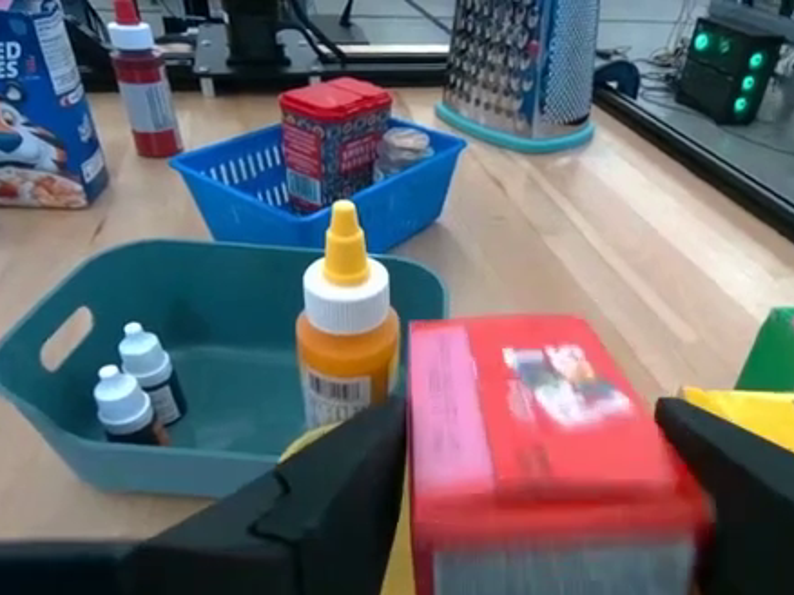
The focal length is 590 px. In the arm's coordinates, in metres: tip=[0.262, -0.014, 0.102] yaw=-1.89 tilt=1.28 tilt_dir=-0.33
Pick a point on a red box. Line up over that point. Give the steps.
Red box: pixel (562, 505)
Spot straight below the gripper: (538, 425)
Gap right in the picture ≈ 0.002 m
Gap up in the picture ≈ -0.025 m
Picture right, in the arm's axes = (cos(yaw), sin(yaw)) = (cos(-1.89), sin(-1.89)) = (-0.314, -0.949)
Picture up, in the arm's axes = (-sin(yaw), cos(yaw)) = (0.949, -0.314)
Move = gap right * picture right + gap up * picture up = 0.002 * (-0.314, -0.949) + (-0.025) * (0.949, -0.314) = (-0.024, 0.006) m
New position = tip + move = (0.262, -0.014) + (-0.024, 0.006) = (0.238, -0.008) m
Distance to move = sqrt((-0.024)^2 + 0.006^2) = 0.025 m
Lined up already (within 0.02 m)? 0.025 >= 0.02, so no
